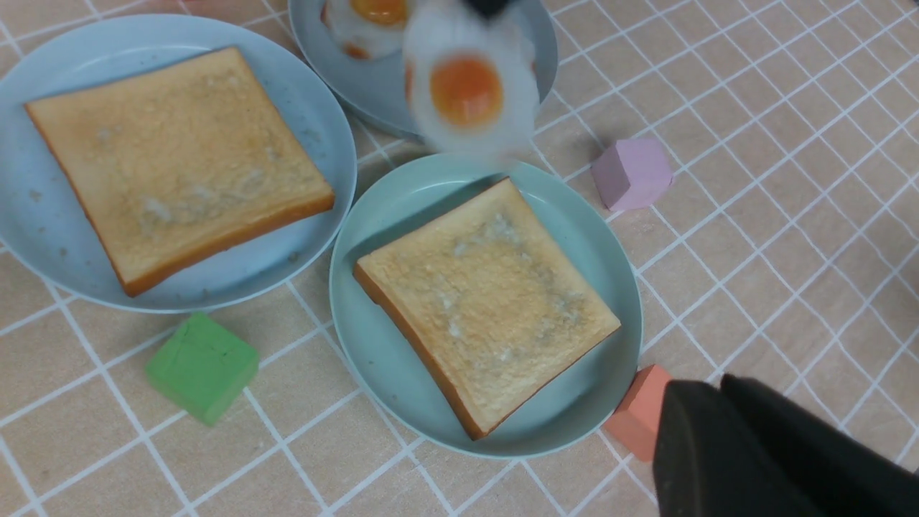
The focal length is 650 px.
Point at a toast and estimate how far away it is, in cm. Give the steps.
Location: (192, 174)
Edges: (79, 200), (277, 112)
Size in pixels = √((277 - 79)² + (200 - 112)²) = 217 px
Real size ≈ 11.4 cm
Distance from the camera = focal length · real size / size in pixels = 650 · 11.4 / 217 = 34.1 cm
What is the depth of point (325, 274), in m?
0.36
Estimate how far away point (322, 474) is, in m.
0.32
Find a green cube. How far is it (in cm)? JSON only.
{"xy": [202, 367], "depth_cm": 29.0}
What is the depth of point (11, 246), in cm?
30.4
